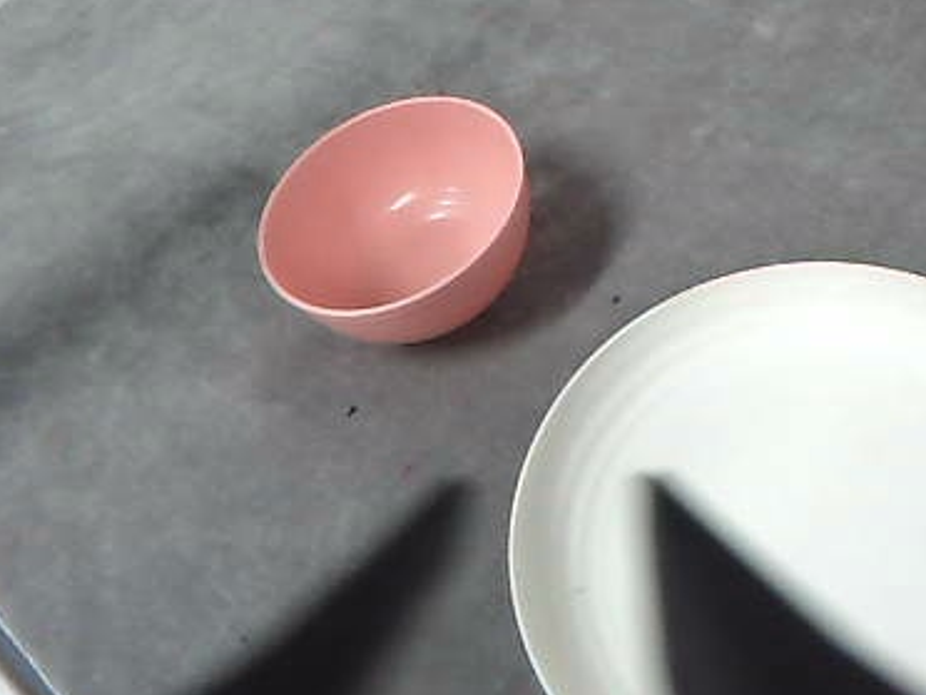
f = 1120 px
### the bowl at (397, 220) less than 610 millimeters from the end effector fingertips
Yes

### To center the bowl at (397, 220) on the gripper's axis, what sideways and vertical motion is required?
Left 72 millimeters and down 110 millimeters

